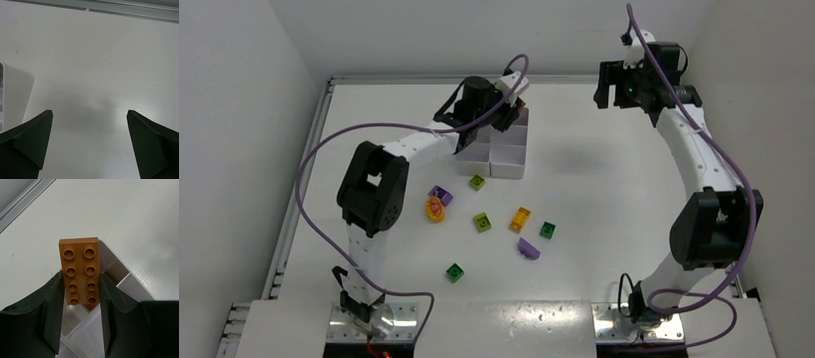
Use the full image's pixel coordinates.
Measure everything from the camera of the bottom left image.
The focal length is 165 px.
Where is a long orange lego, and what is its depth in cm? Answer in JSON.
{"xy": [80, 270], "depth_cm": 13.6}
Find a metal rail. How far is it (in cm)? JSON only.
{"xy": [12, 211], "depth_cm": 36.7}
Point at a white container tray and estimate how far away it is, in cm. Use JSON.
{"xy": [130, 282], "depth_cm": 17.5}
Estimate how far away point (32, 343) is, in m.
0.065
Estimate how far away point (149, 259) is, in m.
0.286
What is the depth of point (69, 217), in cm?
33.4
